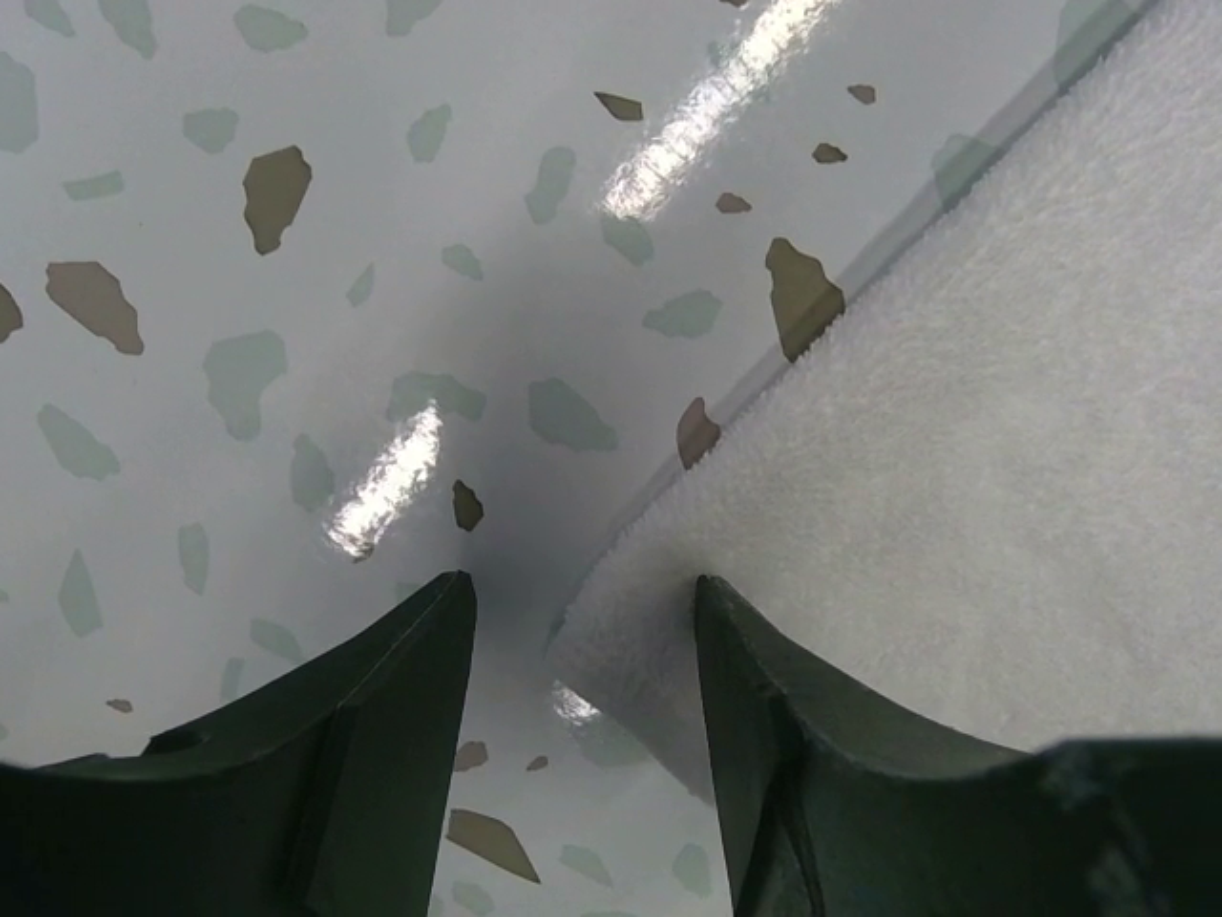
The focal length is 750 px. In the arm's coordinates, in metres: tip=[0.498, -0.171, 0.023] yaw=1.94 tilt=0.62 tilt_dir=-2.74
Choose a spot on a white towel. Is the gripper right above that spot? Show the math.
White towel: pixel (969, 501)
Spot straight below the gripper: (583, 576)
Gap right in the picture ≈ 0.079 m
Gap up in the picture ≈ 0.016 m
Picture right, in the arm's axes = (cos(yaw), sin(yaw)) = (cos(1.94), sin(1.94)) = (-0.361, 0.933)
Picture up, in the arm's axes = (-sin(yaw), cos(yaw)) = (-0.933, -0.361)
Move = gap right × picture right + gap up × picture up = 0.079 × (-0.361, 0.933) + 0.016 × (-0.933, -0.361) = (-0.043, 0.068) m
Goal = tip + move = (0.498, -0.171) + (-0.043, 0.068) = (0.455, -0.103) m
Length of the move = √((-0.043)² + 0.068²) = 0.080 m
Lined up (within 0.02 m)? 0.080 ≥ 0.02, so no
